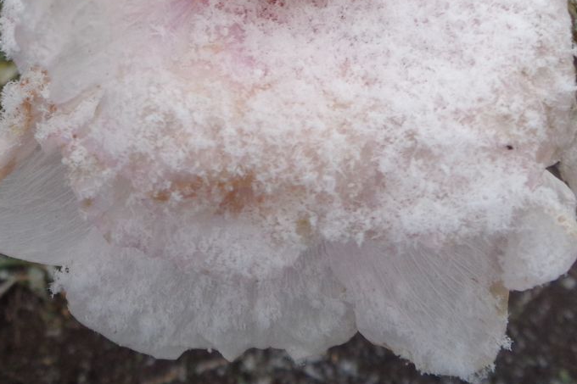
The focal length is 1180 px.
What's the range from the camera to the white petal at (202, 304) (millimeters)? about 196 millimeters
